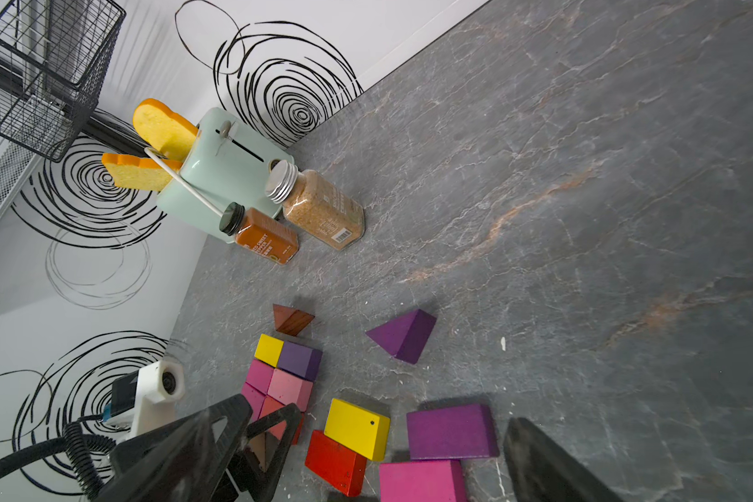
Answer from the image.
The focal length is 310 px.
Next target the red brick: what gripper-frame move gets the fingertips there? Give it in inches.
left 0.8, down 6.8, forward 3.8

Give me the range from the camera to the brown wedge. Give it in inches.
14.3

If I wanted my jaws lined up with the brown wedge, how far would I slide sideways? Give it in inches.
left 3.3

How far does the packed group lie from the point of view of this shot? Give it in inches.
13.9

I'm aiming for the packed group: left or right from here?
left

